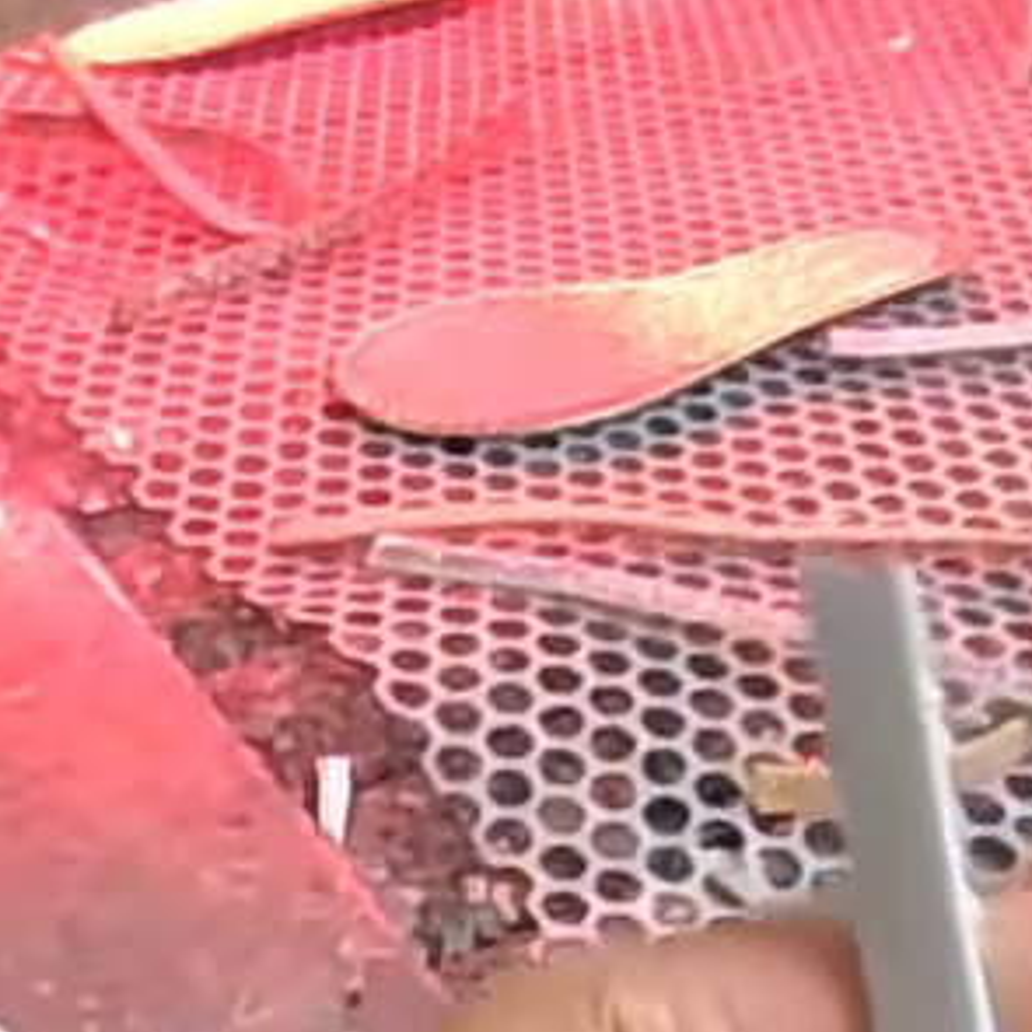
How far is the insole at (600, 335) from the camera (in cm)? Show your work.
Endpoints: (329, 385), (943, 273)
Real size ≈ 20.5 cm
Size in pixels = sqrt((943 - 329)^2 + (385 - 273)^2) = 624 px
Focal length ≈ 2280 px
Depth = focal length * real size / size in pixels = 2280 * 20.5 / 624 = 74.9 cm
